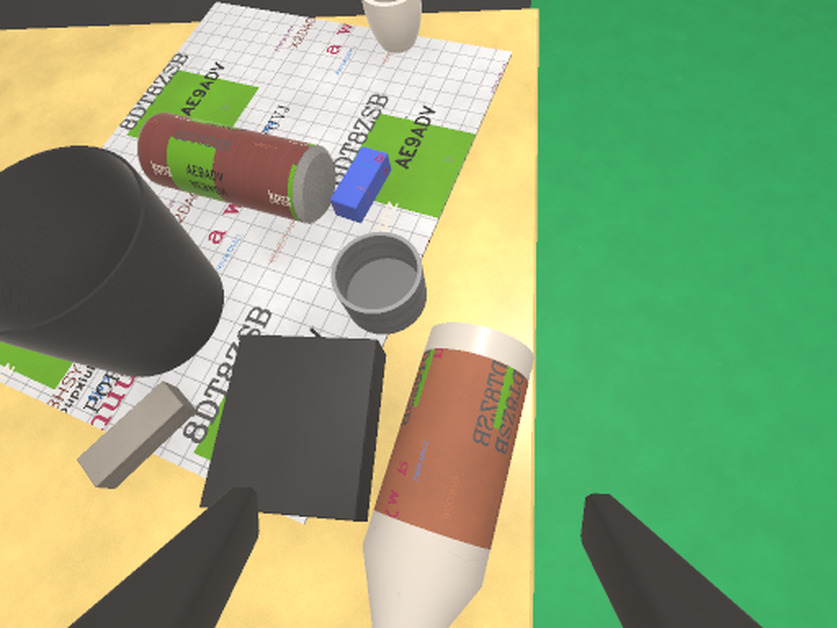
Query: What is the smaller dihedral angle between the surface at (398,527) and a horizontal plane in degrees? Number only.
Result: 25
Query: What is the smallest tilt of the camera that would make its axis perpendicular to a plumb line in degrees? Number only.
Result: 66
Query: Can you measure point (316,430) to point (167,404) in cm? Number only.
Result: 10.0
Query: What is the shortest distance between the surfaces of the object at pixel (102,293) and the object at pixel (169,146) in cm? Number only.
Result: 3.4
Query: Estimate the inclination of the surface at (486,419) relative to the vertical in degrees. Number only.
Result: 63
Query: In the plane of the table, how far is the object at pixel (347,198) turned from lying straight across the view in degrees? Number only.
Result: 66
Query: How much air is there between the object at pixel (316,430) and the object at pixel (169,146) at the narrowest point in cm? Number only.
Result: 8.6
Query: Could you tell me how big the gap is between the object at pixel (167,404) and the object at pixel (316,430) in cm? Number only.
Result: 3.3
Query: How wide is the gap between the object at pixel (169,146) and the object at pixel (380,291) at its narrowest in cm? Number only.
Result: 4.5
